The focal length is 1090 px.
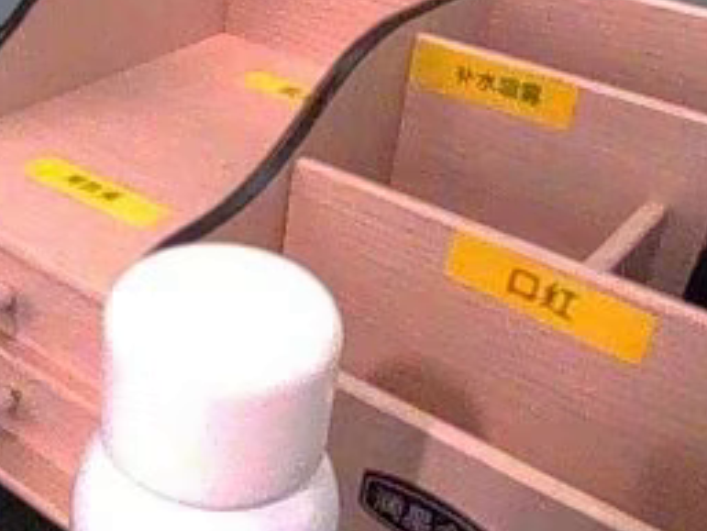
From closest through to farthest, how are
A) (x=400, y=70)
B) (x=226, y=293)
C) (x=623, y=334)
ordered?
1. (x=226, y=293)
2. (x=623, y=334)
3. (x=400, y=70)

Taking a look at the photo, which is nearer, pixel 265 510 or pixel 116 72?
pixel 265 510

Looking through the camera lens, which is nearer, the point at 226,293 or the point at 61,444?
the point at 226,293

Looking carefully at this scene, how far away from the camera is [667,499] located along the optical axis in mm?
272

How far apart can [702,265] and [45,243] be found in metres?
0.162

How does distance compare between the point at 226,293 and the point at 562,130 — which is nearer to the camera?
the point at 226,293

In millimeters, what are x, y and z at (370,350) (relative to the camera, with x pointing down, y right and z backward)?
(23, 4, -303)

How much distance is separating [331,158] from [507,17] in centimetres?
9.4

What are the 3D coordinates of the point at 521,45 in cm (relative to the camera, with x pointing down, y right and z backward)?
(-7.2, 5.3, -36.8)

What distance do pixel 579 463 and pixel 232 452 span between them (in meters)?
0.148

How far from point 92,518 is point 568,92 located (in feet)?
0.637

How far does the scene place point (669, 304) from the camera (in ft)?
0.833

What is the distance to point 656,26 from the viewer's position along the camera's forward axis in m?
0.344

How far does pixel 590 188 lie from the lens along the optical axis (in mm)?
317

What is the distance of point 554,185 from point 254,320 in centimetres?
18.3

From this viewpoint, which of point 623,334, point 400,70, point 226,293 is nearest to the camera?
point 226,293

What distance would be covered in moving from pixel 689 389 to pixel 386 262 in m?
0.077

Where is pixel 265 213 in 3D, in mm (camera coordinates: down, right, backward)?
(-14, -24, -290)

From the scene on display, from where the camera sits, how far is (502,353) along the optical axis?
280 millimetres

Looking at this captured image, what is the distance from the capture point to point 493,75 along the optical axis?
31.8 centimetres

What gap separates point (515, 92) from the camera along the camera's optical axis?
0.318 m

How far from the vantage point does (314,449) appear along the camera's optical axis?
0.537 feet

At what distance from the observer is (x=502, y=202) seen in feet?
1.094
